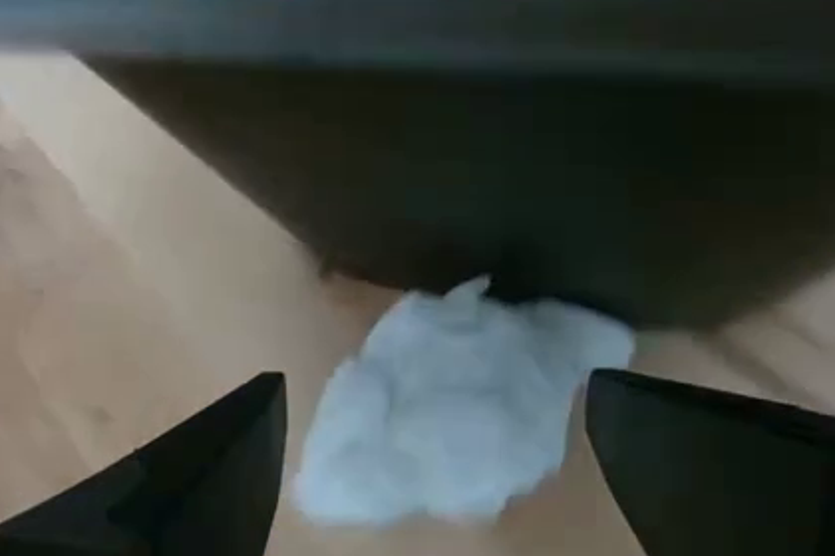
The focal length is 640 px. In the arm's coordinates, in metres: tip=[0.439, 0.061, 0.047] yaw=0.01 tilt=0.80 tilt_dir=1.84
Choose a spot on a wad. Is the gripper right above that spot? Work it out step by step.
Wad: at (458, 416)
Going straight down, the gripper lands at: (459, 422)
Error right in the image ~ -0.001 m
Error up in the image ~ 0.001 m
Image right, in the arm's axes = (cos(yaw), sin(yaw)) = (cos(0.01), sin(0.01)) = (1.000, 0.010)
Image up, in the arm's axes = (-sin(yaw), cos(yaw)) = (-0.010, 1.000)
Move = error right * image right + error up * image up = -0.001 * (1.000, 0.010) + 0.001 * (-0.010, 1.000) = (-0.001, 0.001) m
Target = tip + move = (0.439, 0.061) + (-0.001, 0.001) = (0.438, 0.062) m
Length of the move = sqrt((-0.001)**2 + 0.001**2) = 0.001 m
Lined up (within 0.02 m)? 0.001 < 0.02, so yes
